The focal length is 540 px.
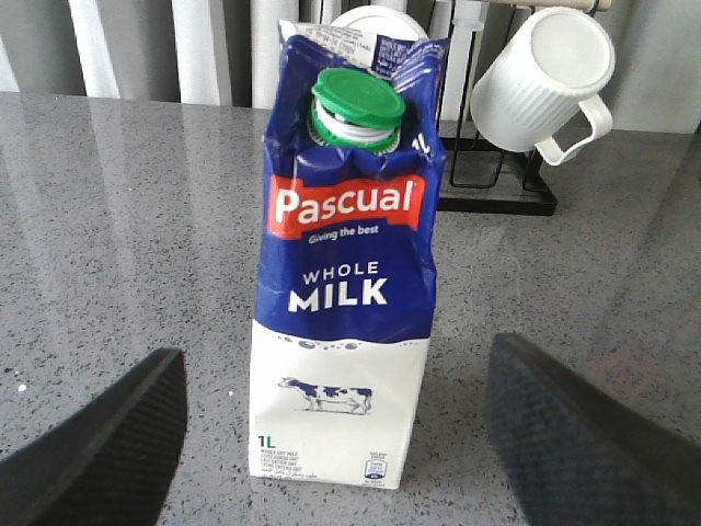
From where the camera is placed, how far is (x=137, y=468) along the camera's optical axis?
8.3 centimetres

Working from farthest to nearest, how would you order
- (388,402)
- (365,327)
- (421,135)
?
1. (388,402)
2. (365,327)
3. (421,135)

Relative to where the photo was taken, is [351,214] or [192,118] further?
[192,118]

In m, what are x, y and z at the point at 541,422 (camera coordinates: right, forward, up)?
(0.031, 0.087, -0.030)

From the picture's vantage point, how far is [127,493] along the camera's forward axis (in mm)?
79

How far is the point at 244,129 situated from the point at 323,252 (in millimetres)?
440

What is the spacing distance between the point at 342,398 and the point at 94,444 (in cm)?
15.7

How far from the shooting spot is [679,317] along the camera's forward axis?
393 mm

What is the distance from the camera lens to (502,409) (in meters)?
0.102

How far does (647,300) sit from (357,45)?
0.320m

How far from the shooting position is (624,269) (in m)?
0.434

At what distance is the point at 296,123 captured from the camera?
6.77 inches

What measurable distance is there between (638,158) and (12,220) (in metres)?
0.625

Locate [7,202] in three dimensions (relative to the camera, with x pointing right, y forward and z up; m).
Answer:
(-0.282, 0.444, 0.030)

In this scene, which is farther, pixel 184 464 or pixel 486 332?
pixel 486 332

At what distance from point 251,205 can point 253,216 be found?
0.016 m

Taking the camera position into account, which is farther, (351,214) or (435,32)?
(435,32)

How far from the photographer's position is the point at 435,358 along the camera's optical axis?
33.9cm

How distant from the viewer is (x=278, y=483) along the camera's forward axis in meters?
0.265

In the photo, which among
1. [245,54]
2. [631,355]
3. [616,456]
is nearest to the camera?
[616,456]

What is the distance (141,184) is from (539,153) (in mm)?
370

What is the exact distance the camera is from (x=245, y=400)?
30.3 centimetres

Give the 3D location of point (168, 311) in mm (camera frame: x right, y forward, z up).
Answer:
(-120, 354, -48)
